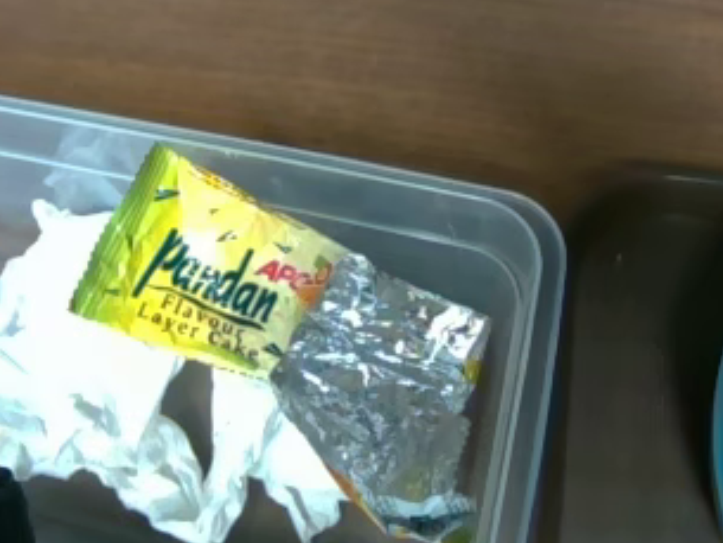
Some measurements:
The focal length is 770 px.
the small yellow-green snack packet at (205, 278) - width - 63 mm
